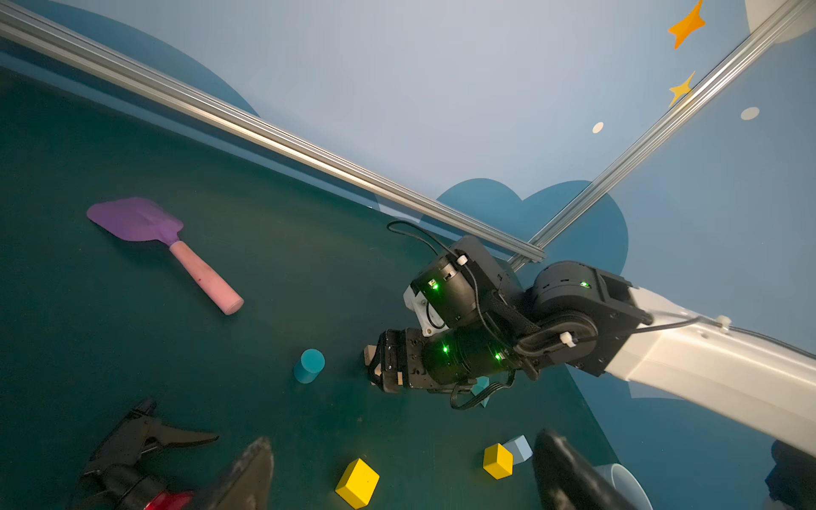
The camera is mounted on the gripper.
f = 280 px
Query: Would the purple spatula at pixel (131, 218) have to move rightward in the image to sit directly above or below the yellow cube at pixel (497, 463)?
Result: Yes.
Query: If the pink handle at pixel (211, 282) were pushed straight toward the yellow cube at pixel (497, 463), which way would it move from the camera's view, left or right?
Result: Right.
